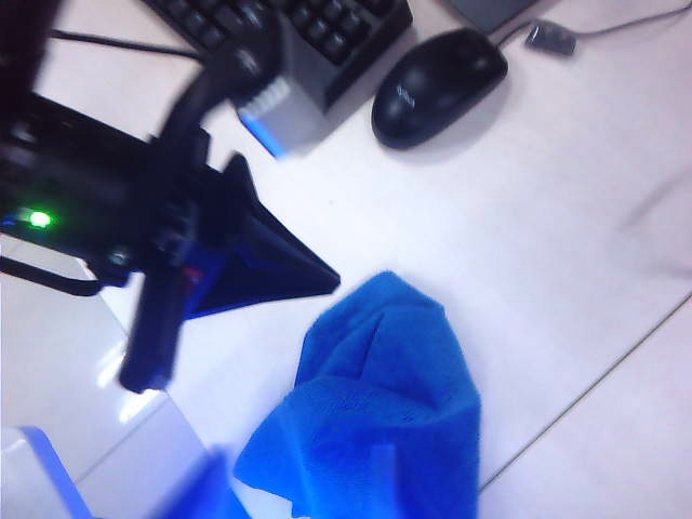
The spot at pixel 489,300 appears at a camera distance of 35.0 centimeters.
Of the pair the spot at pixel 519,344 and the spot at pixel 161,60, the one farther out is the spot at pixel 161,60.
From the spot at pixel 489,300 to the spot at pixel 128,107 it is 35.3 centimeters.
Measured in 3D, the distance from the spot at pixel 357,496 to the spot at pixel 519,344 is 14.8 centimeters.
The camera sees the spot at pixel 128,107 at a depth of 44.2 centimeters.
The spot at pixel 614,398 sits 32.2 centimeters from the camera.
The spot at pixel 497,164 sits 36.9 centimeters from the camera.
The distance between the camera and the spot at pixel 357,496 comes out to 28.4 centimeters.
